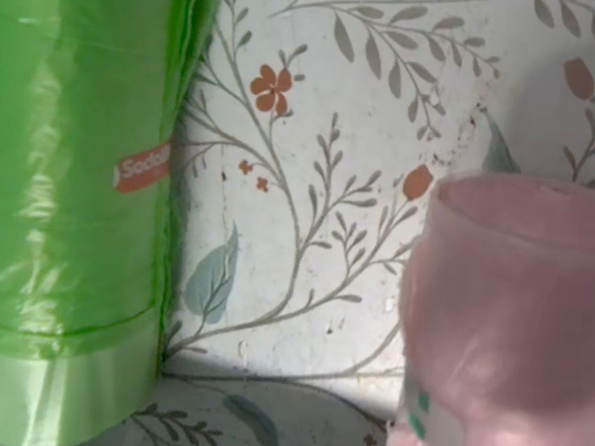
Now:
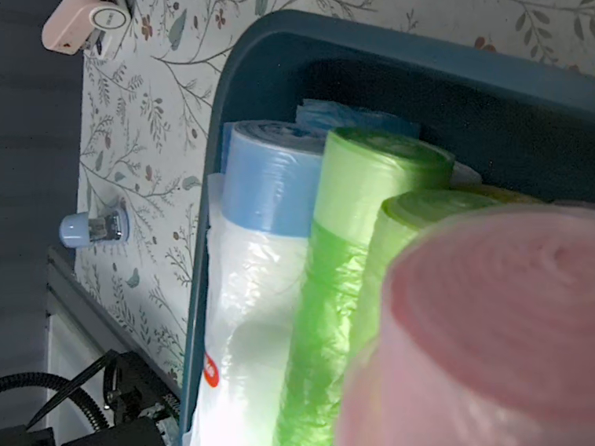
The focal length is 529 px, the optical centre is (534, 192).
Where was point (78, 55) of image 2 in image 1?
out of view
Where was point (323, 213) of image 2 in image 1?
out of view
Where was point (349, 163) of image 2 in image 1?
out of view
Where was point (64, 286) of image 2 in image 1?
out of view
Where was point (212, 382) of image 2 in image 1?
out of view
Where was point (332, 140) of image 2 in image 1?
out of view
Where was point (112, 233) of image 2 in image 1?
out of view
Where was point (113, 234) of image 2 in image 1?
out of view
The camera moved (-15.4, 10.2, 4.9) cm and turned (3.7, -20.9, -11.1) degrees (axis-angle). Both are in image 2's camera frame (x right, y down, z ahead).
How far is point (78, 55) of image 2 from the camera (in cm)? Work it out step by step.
In image 1: out of view, so can't triangulate
Estimated depth ≈ 54.4 cm
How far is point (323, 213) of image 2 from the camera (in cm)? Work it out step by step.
In image 1: out of view, so can't triangulate
Estimated depth ≈ 16.6 cm
